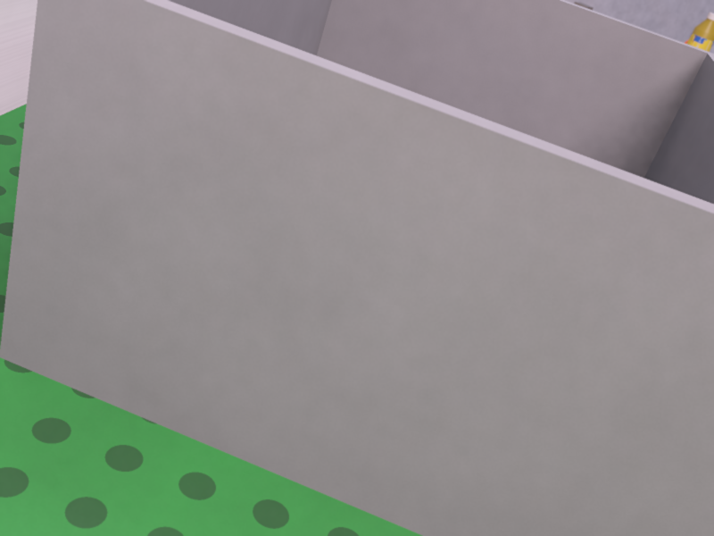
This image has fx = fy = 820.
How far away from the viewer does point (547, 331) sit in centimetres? 28.7 centimeters.
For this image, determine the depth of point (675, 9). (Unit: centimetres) 428.7 centimeters.
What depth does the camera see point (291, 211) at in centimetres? 29.2 centimeters.
